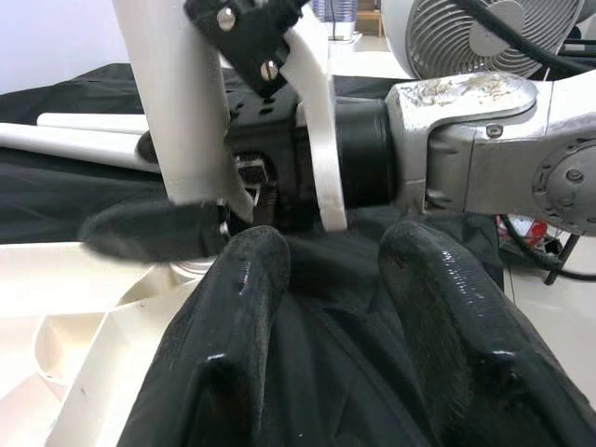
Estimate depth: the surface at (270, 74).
122 mm
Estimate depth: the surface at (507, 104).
134 mm
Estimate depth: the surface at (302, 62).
116 mm
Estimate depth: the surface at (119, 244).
147 mm
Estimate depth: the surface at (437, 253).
75 mm
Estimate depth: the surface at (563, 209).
142 mm
